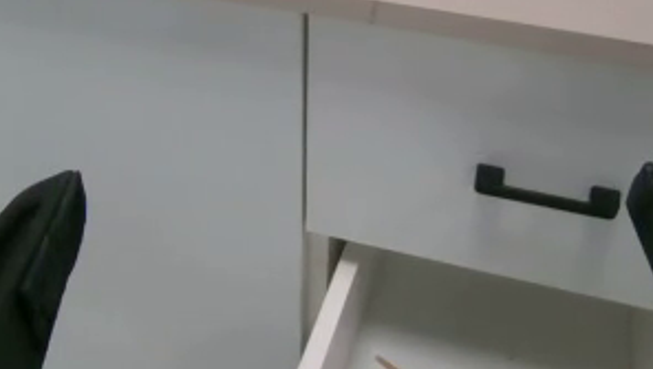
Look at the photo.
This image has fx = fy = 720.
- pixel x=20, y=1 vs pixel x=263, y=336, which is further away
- pixel x=263, y=336
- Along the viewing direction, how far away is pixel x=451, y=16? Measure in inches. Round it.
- 18 inches
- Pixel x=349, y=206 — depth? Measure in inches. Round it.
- 24 inches
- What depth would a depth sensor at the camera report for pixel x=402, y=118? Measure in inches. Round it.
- 21 inches
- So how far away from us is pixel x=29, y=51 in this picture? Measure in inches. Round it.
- 23 inches
